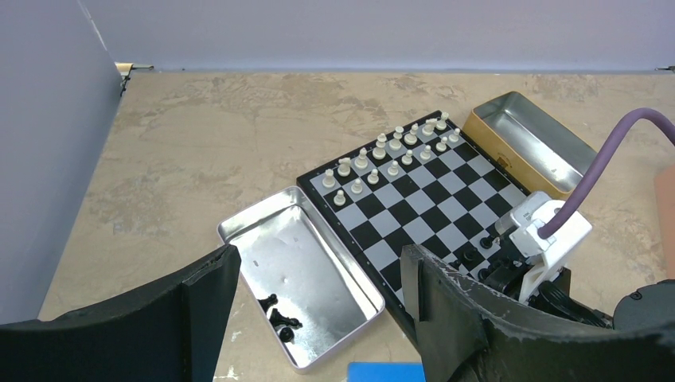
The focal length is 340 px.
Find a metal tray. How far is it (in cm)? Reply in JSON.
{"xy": [298, 263], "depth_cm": 43.0}
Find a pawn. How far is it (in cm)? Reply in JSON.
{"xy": [406, 159], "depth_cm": 51.0}
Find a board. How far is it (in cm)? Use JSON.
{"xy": [435, 207], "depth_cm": 47.4}
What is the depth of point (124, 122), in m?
0.541
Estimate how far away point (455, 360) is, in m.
0.088
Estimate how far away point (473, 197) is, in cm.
48.8
